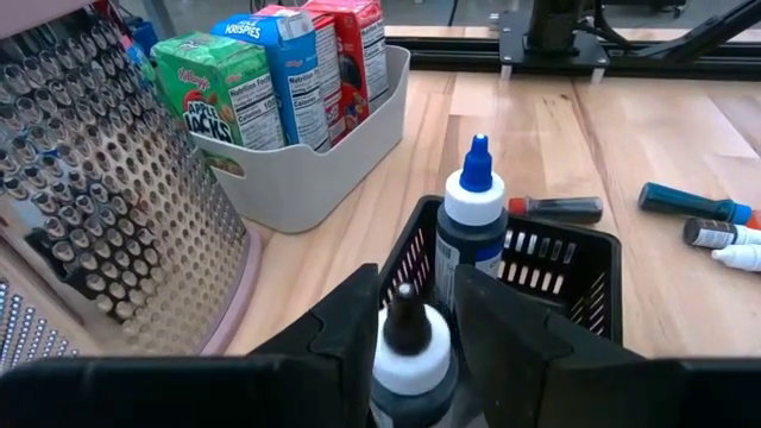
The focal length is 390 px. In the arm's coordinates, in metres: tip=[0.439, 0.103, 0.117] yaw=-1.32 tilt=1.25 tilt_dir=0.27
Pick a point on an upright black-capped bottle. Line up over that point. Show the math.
Upright black-capped bottle: at (408, 350)
Going straight down, the gripper lands at: (419, 312)
Error right in the picture: about -0.003 m
Error up in the picture: about -0.004 m
Picture right, in the arm's axes = (cos(yaw), sin(yaw)) = (cos(-1.32), sin(-1.32)) = (0.248, -0.969)
Picture up, in the arm's axes = (-sin(yaw), cos(yaw)) = (0.969, 0.248)
Move = error right * picture right + error up * picture up = -0.003 * (0.248, -0.969) + (-0.004) * (0.969, 0.248) = (-0.005, 0.002) m
New position = tip + move = (0.439, 0.103) + (-0.005, 0.002) = (0.434, 0.105) m
Distance to move = sqrt((-0.005)^2 + 0.002^2) = 0.005 m
Lined up before moving (within 0.02 m)? 0.005 < 0.02, so yes
